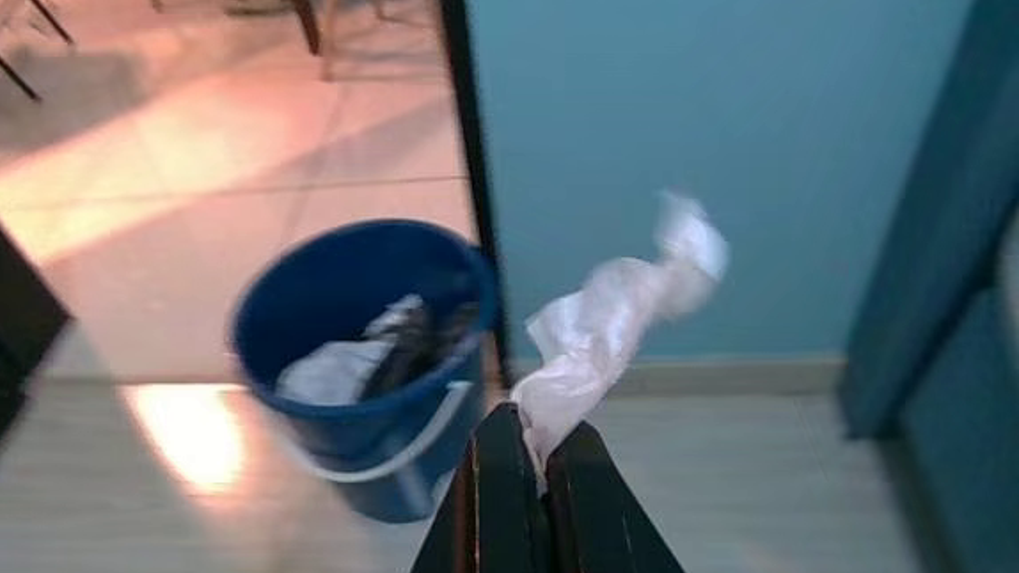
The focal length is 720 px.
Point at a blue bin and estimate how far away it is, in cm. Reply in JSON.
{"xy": [386, 447], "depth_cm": 72.3}
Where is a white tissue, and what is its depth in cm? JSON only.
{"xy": [586, 336], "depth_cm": 10.1}
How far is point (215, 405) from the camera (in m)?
1.060
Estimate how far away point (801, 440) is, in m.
0.879
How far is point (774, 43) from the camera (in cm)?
60.1
